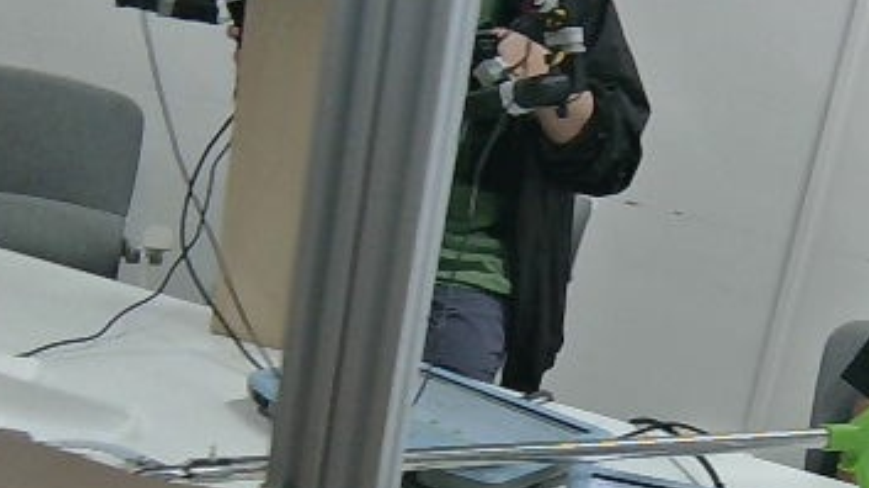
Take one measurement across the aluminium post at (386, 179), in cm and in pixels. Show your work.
Real size ≈ 6.6 cm
Edges: (309, 167), (450, 190)
Size in pixels = sqrt((450 - 309)^2 + (190 - 167)^2) = 143 px
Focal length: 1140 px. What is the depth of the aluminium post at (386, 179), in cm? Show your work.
Depth = focal length * real size / size in pixels = 1140 * 6.6 / 143 = 52.6 cm
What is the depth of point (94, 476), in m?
0.607
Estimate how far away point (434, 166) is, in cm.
52.7
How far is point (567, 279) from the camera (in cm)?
175.3
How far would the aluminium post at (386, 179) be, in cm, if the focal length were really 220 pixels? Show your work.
Depth = focal length * real size / size in pixels = 220 * 6.6 / 143 = 10.2 cm
